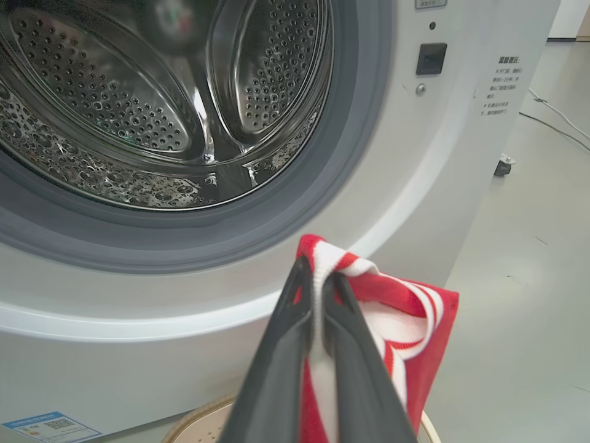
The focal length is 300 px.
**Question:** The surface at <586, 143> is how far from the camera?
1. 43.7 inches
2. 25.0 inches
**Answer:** 1

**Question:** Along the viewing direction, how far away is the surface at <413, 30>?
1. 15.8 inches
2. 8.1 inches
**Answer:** 2

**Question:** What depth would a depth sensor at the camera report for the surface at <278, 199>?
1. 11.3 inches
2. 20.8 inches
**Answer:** 1

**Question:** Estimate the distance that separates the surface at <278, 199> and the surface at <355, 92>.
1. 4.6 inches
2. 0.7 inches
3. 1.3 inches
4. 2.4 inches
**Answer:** 1

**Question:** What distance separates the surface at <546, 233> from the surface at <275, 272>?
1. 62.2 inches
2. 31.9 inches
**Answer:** 2

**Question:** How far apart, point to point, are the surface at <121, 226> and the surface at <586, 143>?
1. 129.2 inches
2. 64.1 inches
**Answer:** 2

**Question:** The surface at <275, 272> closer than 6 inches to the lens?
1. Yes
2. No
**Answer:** 2

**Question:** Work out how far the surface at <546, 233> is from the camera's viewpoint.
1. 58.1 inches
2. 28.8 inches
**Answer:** 2

